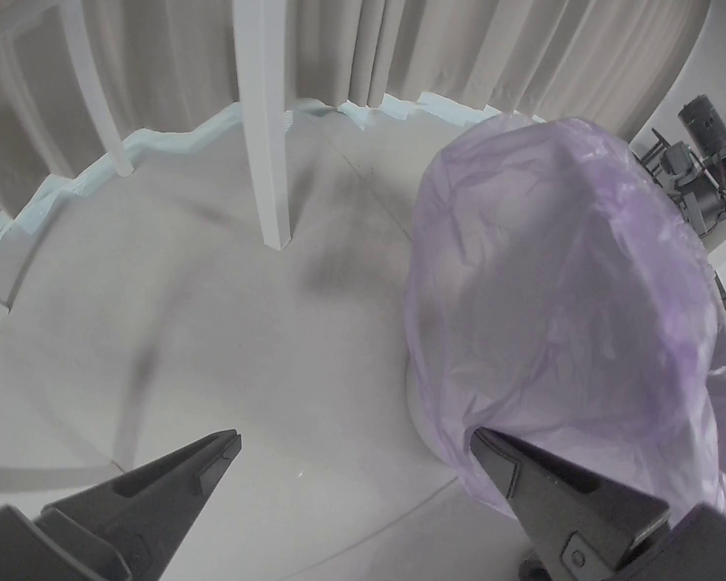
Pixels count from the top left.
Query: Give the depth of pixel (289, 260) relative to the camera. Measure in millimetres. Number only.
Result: 307
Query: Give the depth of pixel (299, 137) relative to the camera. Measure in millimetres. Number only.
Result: 457
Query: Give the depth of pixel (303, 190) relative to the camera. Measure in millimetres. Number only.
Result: 378
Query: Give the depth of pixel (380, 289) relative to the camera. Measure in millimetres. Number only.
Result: 314
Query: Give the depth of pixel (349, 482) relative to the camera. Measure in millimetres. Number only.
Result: 201
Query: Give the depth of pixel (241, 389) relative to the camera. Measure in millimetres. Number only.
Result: 223
